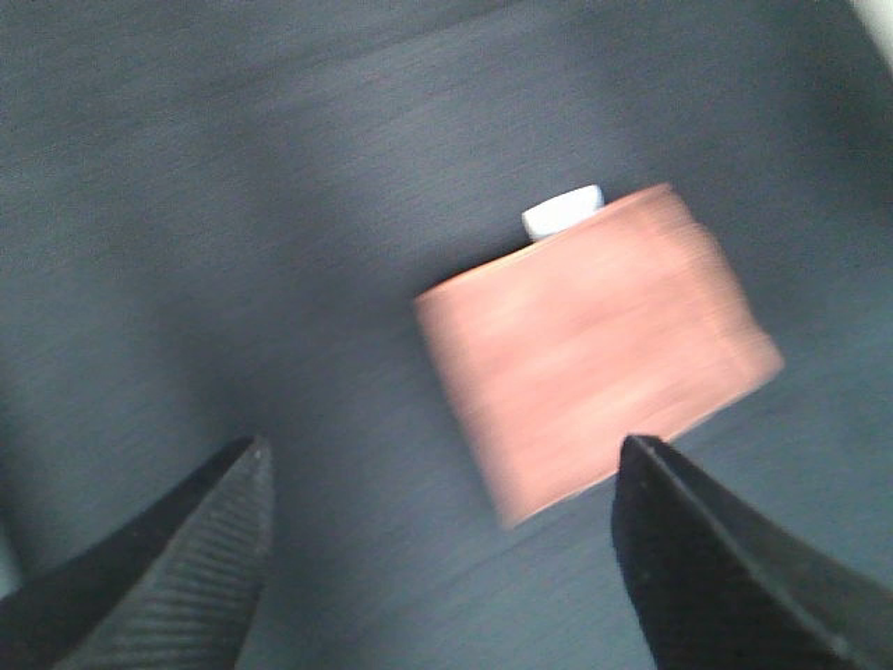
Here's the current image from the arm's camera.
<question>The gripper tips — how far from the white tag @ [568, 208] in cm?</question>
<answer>32.3 centimeters</answer>
